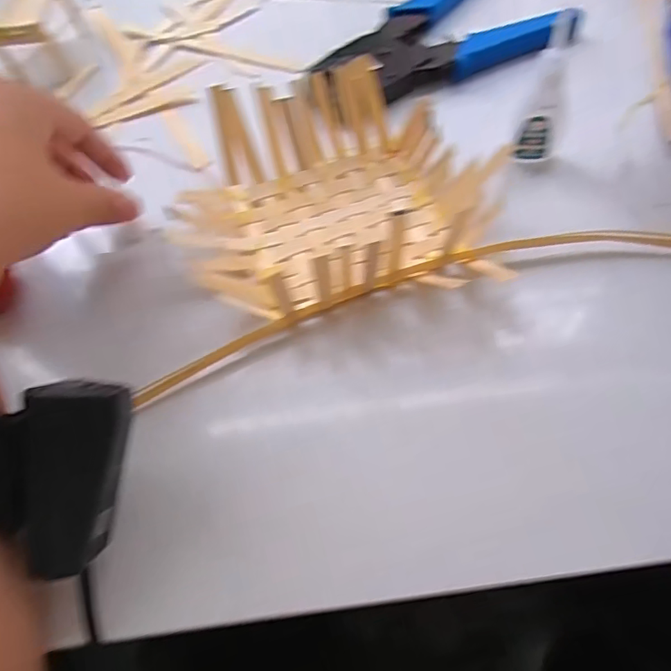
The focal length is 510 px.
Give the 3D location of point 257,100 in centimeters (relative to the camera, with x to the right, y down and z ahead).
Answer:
(-4.2, -13.0, 30.0)

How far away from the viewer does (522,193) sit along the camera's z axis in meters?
0.306

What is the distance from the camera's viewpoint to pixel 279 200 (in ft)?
1.036

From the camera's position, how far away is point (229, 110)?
1.005 feet

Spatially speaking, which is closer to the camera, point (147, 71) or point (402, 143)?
point (402, 143)

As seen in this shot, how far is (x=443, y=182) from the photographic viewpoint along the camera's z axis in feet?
0.993

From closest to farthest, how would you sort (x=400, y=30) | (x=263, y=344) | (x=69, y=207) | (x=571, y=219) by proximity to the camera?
(x=69, y=207) → (x=263, y=344) → (x=571, y=219) → (x=400, y=30)

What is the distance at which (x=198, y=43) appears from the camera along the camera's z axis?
401 millimetres

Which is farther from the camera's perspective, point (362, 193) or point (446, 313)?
point (362, 193)

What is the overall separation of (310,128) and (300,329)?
0.125m

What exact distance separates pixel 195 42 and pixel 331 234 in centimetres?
20.9

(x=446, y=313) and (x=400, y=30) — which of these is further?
(x=400, y=30)

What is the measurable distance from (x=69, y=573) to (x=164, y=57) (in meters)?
0.352

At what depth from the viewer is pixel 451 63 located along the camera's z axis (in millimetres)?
348

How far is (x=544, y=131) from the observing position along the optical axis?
0.992 ft

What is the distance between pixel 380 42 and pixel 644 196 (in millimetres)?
201

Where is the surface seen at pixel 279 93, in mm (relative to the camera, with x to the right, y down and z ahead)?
(-30, -134, 300)

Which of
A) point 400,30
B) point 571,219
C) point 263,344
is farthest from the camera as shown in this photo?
point 400,30

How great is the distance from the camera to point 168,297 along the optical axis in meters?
0.308

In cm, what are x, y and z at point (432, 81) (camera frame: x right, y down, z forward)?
(6.7, -17.2, 35.7)

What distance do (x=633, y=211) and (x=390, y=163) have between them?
0.148m

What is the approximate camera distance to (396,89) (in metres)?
0.352

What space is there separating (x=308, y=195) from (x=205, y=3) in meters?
0.213
